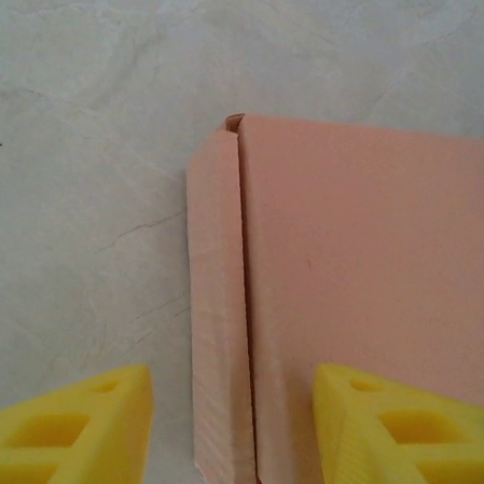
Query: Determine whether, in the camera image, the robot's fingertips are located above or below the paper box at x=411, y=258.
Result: Below
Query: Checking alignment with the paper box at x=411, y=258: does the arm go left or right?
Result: Right
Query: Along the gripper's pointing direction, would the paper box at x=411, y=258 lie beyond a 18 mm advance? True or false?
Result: True
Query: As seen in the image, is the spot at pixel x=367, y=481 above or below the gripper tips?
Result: Below
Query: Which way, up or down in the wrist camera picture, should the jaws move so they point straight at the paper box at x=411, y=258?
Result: Up
